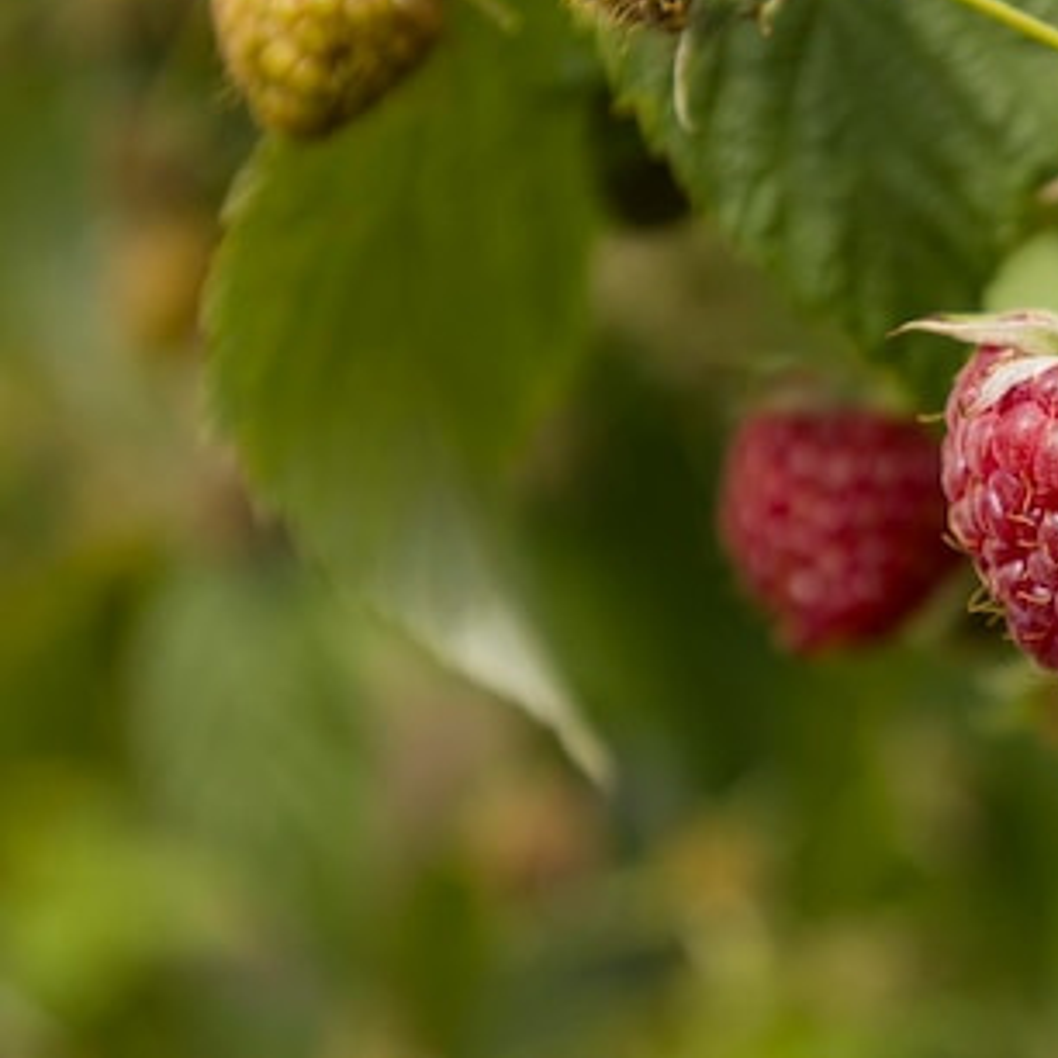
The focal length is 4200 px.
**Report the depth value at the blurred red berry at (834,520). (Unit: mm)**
Estimated at 322 mm.

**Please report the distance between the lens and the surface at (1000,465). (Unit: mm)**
It's 243 mm away.

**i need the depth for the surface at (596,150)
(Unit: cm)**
Roughly 33.8 cm.

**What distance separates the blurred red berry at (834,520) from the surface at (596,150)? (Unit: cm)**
Best guess: 3.9 cm.

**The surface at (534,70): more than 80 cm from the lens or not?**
no

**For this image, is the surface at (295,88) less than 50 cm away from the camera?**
yes

